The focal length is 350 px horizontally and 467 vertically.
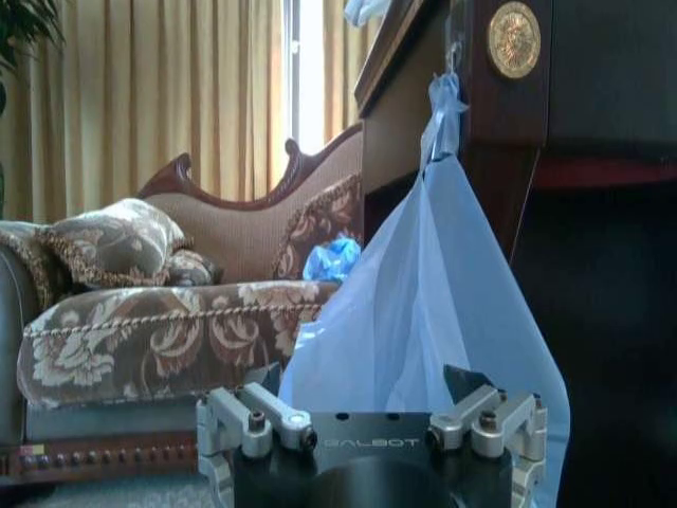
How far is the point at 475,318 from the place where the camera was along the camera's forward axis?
0.289 meters

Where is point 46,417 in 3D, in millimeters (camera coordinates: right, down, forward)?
(-803, 320, 927)

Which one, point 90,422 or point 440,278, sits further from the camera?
point 90,422

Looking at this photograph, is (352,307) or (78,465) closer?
(352,307)

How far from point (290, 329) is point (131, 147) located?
7.154 feet

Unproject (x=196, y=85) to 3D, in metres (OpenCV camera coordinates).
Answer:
(-1.059, -0.956, 2.489)

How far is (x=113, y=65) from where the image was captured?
2.408m

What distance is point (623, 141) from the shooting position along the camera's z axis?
0.288 meters

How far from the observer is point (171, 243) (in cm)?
155.1

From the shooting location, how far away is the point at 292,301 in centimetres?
99.5

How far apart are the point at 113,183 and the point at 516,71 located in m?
2.869

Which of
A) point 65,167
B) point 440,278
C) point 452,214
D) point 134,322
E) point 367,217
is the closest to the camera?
point 440,278

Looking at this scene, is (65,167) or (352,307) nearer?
(352,307)

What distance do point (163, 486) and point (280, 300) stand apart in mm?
570

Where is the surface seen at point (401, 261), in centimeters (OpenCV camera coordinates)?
(4.7, 0.1, 27.4)

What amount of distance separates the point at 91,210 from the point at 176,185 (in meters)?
1.119

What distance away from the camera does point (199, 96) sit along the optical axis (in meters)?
2.492

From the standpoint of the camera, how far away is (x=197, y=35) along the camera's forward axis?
246.7 centimetres

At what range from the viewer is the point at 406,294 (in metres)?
0.264

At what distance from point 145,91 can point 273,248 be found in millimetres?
1493

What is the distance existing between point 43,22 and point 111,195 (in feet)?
2.792

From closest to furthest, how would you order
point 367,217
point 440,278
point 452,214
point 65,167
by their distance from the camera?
point 440,278 → point 452,214 → point 367,217 → point 65,167

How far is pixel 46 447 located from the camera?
0.928 metres
